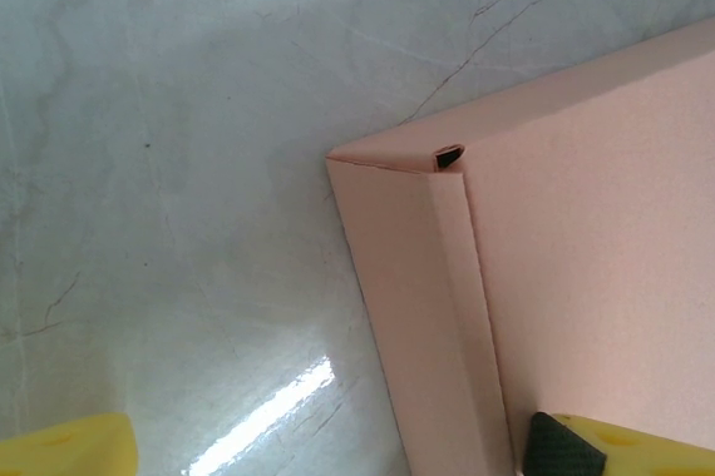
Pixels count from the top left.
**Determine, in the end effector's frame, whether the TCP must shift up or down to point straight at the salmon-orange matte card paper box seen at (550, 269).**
Up

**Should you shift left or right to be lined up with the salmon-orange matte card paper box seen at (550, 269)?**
Right

